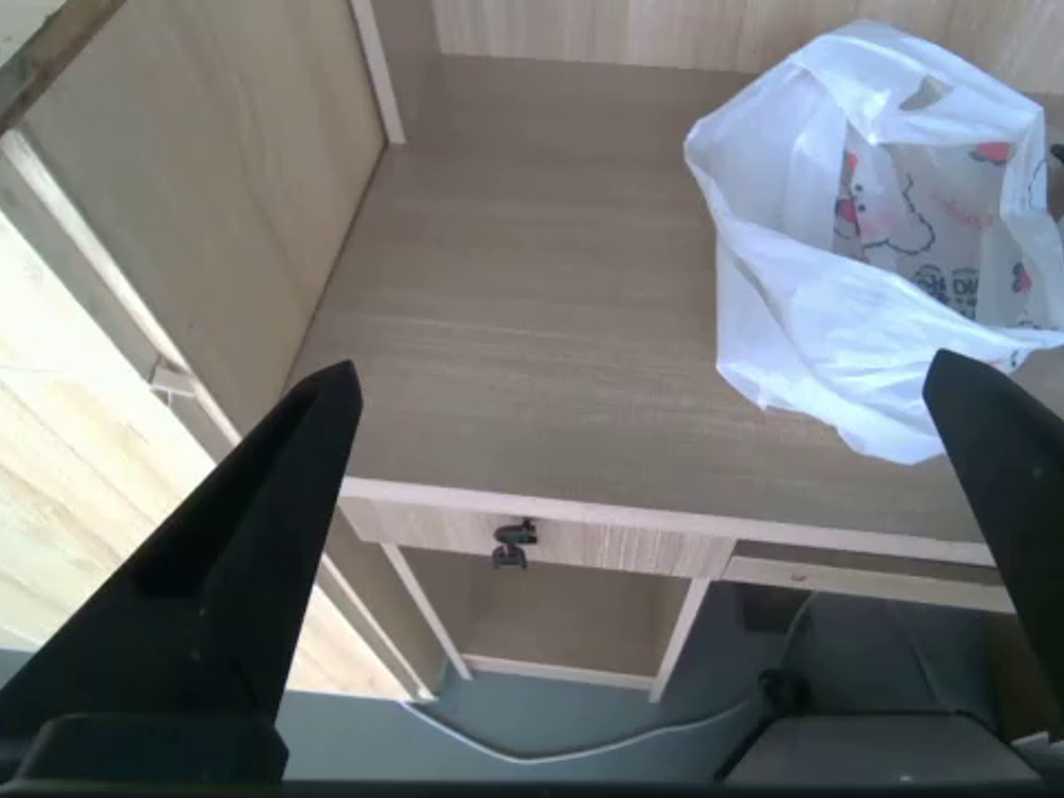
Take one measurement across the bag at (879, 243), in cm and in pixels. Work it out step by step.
Real size: about 23.4 cm
Edges: (717, 271), (1047, 215)
Size in the image = sqrt((1047 - 717)^2 + (271 - 215)^2) = 335 px
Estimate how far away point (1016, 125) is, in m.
0.528
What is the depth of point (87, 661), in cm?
7.4
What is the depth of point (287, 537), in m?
0.099
